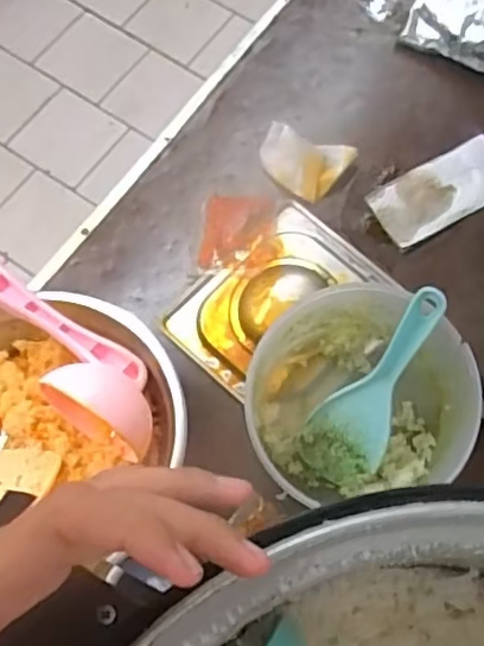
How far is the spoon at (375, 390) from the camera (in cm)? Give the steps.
Opposite edges: (446, 299), (341, 436)
Actual size across the view ~ 13.7 cm
Apparent size = sqrt((446 - 341)**2 + (436 - 299)**2) = 173 px
Focal length ~ 700 px
Distance = focal length * actual size / apparent size = 700 * 13.7 / 173 = 55.4 cm
